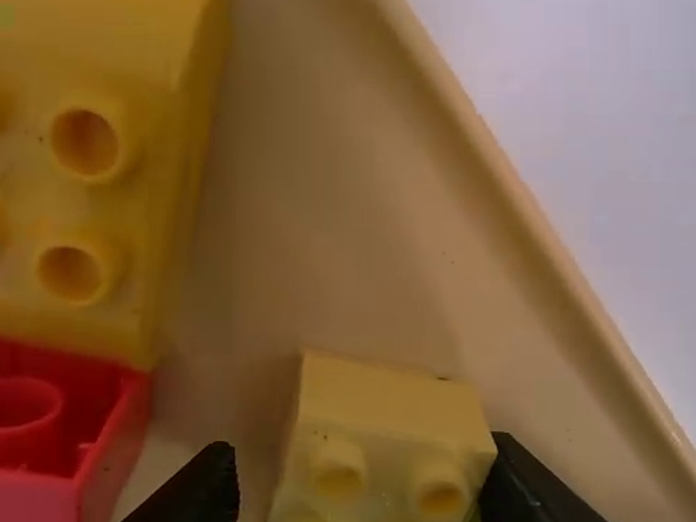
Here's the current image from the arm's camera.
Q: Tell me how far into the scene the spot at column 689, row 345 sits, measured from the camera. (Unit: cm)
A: 10.3
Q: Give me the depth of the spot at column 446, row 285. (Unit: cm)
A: 9.4
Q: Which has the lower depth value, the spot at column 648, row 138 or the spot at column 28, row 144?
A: spot at column 28, row 144
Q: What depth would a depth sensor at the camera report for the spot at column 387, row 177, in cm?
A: 8.7
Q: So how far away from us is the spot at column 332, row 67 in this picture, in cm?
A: 8.1
